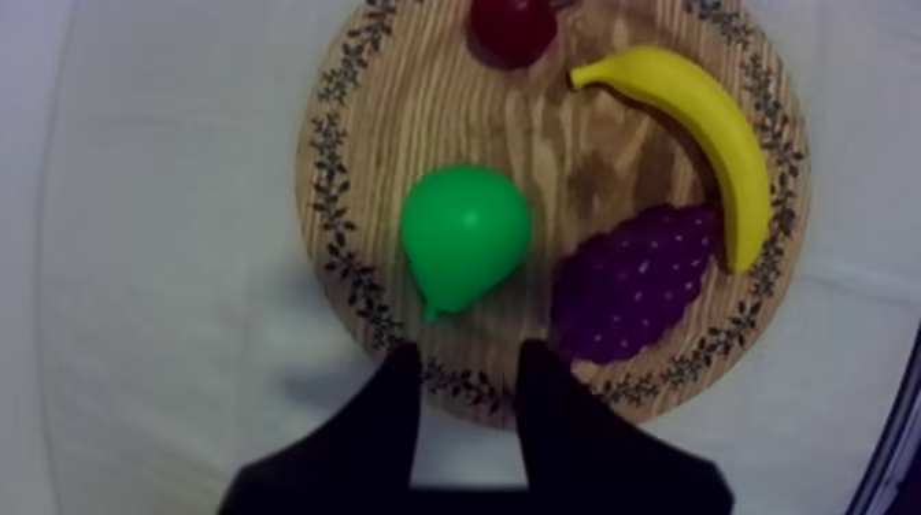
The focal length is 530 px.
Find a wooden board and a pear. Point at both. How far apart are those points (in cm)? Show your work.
Wooden board: at (410, 122), depth ≈ 31.6 cm
Pear: at (466, 247), depth ≈ 26.6 cm
Offset in the image plane ≈ 8.5 cm
Depth offset = 31.6 - 26.6 = 5.0 cm
Total distance = √(offset in the image plane² + depth offset²) = √(8.5² + 5.0²) = 9.9 cm
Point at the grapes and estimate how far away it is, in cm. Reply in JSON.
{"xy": [639, 281], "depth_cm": 27.0}
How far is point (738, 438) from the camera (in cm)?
32.9
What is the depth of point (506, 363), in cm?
32.7
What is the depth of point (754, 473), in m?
0.33
